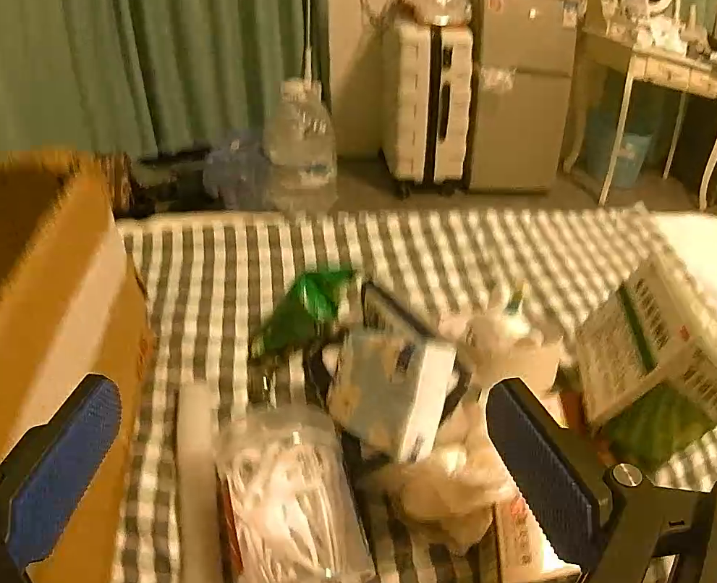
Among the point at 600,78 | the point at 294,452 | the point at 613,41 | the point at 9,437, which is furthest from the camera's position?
the point at 600,78

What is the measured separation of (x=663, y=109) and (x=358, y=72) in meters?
1.600

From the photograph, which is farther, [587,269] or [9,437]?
[587,269]

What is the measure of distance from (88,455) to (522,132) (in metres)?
1.740

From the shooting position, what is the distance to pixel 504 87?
142.1cm

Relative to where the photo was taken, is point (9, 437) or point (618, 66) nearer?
point (9, 437)

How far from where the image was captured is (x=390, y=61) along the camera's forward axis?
149.7cm

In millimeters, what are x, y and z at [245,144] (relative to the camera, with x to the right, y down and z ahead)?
(-412, -543, 1550)

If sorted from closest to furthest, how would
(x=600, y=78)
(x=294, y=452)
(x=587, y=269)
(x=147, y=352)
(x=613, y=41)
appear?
(x=294, y=452) < (x=147, y=352) < (x=587, y=269) < (x=613, y=41) < (x=600, y=78)

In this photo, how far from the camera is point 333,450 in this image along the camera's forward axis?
0.720 feet

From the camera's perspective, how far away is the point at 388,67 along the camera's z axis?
1.532 metres

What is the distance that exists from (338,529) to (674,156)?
258.9 cm

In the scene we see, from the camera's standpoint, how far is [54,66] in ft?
3.699

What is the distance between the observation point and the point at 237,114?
1.877 meters

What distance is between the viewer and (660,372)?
188mm

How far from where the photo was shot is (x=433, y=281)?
37.6cm

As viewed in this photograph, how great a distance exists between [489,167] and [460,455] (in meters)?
1.622

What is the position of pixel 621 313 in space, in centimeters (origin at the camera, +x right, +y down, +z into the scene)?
(15.6, 1.6, 23.1)

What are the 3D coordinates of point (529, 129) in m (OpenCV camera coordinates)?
(0.671, -0.597, 1.543)

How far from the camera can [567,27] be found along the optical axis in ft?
4.252

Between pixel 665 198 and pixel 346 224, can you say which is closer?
pixel 346 224

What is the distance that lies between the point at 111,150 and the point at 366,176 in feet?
3.650

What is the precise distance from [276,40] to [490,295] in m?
1.748
